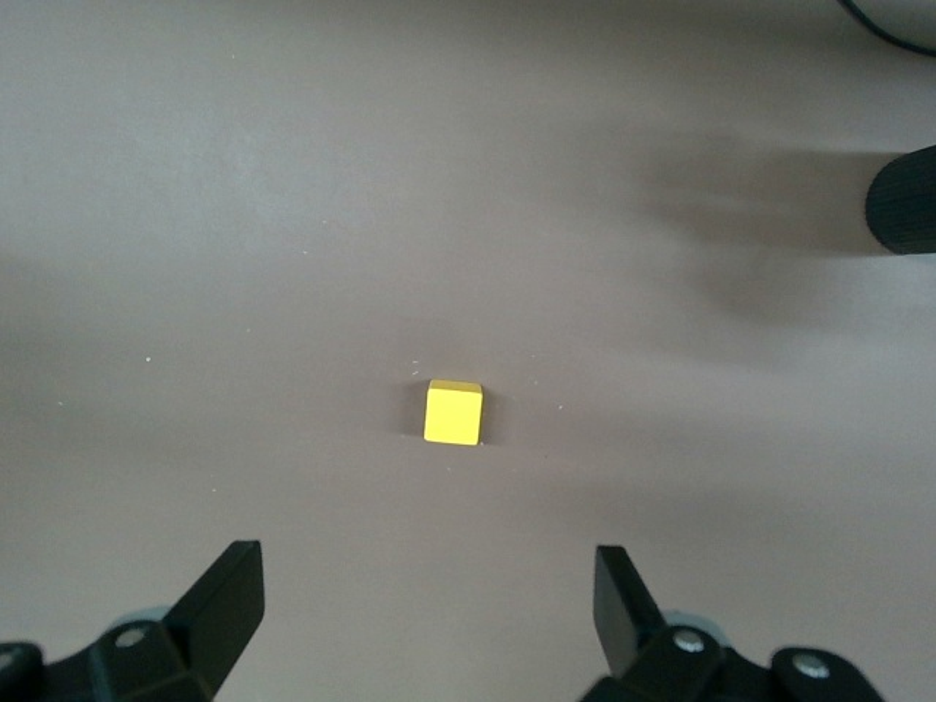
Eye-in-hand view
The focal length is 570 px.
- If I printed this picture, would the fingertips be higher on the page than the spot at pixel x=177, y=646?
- Yes.
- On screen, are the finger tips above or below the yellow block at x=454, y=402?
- Below.
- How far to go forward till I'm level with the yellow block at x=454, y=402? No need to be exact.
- 35 cm.
